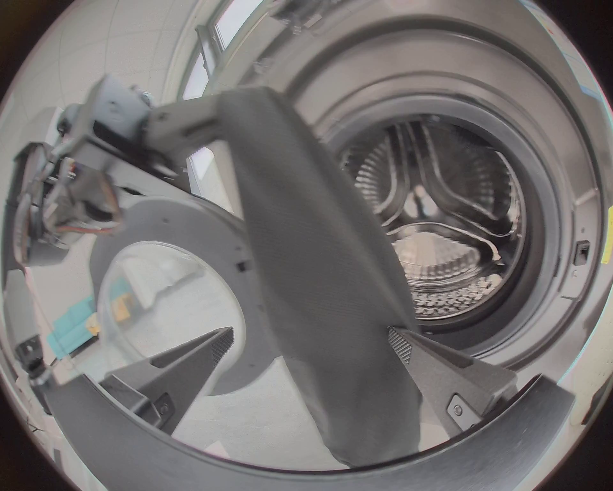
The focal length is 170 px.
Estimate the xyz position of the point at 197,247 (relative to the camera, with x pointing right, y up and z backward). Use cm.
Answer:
(-17.0, -0.5, -23.2)

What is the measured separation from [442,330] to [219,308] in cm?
35.2

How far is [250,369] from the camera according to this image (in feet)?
0.889

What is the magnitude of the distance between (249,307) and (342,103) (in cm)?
30.3

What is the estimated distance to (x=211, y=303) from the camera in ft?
0.768

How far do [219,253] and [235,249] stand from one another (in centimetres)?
2.7

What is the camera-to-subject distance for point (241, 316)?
25.5cm

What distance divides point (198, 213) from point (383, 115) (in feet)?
0.867

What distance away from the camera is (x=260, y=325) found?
10.51 inches

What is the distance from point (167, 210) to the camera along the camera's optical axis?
0.215 meters

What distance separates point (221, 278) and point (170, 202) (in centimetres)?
15.0

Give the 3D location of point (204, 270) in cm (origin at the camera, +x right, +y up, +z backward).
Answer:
(-16.0, -4.1, -23.6)

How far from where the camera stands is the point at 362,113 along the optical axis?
0.119 m

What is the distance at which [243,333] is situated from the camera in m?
0.257

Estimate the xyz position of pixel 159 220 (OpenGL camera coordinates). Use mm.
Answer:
(-239, 40, -214)

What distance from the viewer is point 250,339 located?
0.872 feet

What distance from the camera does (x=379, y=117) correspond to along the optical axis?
4.43 inches
